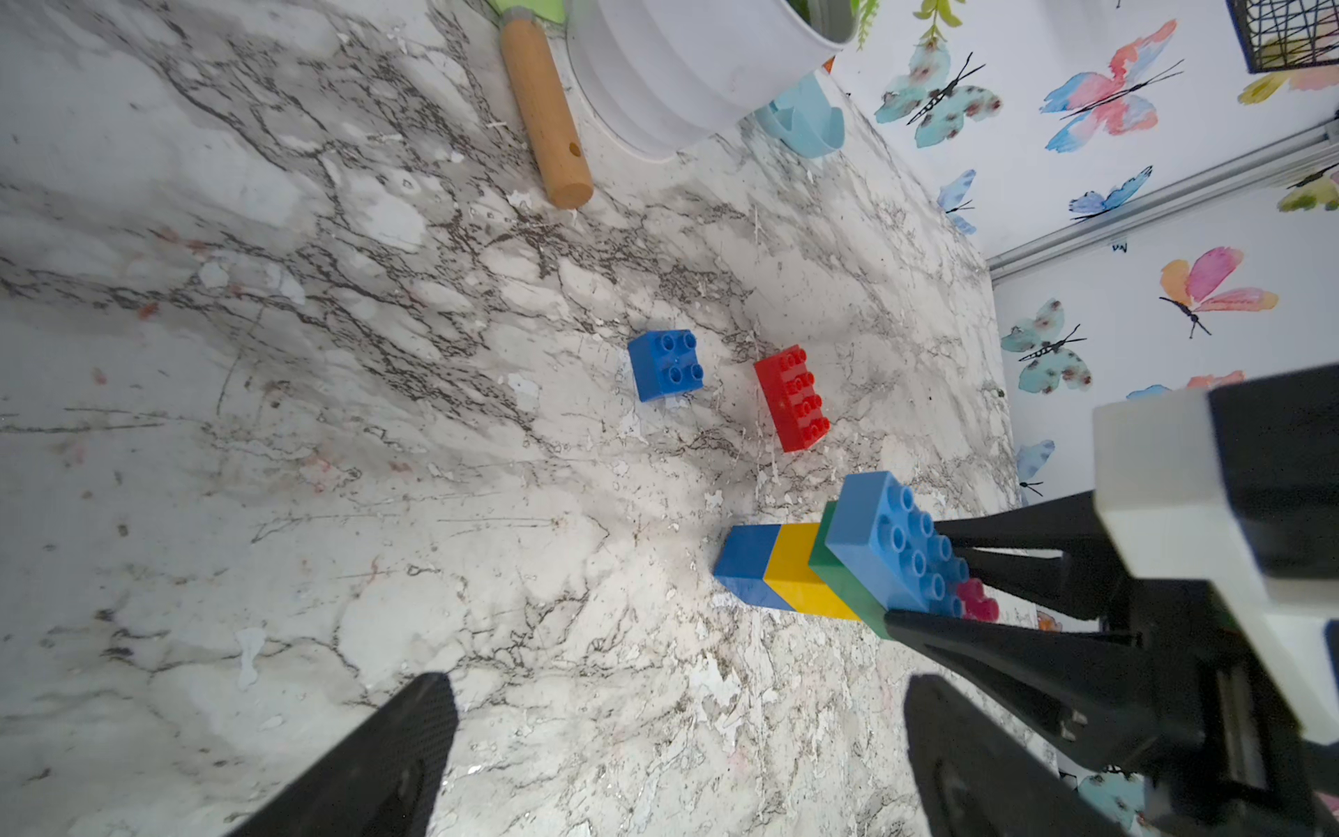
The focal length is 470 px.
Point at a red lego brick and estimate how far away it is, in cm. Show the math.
Location: (783, 373)
Opposite edges: (777, 354), (810, 446)
Size in the image = √((810 − 777)² + (446 − 354)²) = 98 px
True size ≈ 6.2 cm
Depth = focal length × true size ÷ size in the image = 470 × 6.2 ÷ 98 = 29.7 cm
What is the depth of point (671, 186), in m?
0.302
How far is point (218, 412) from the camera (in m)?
0.147
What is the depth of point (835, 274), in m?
0.426
